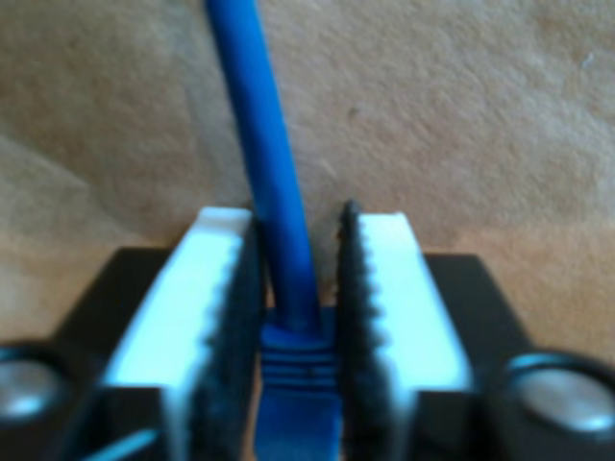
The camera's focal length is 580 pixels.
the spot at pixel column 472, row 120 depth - 9 cm
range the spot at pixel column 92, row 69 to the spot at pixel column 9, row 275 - 3 cm
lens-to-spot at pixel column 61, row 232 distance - 9 cm
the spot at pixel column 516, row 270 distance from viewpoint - 9 cm
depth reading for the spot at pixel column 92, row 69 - 8 cm
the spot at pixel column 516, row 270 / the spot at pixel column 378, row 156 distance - 3 cm
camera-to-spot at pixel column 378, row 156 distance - 9 cm
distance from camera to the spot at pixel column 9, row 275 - 9 cm
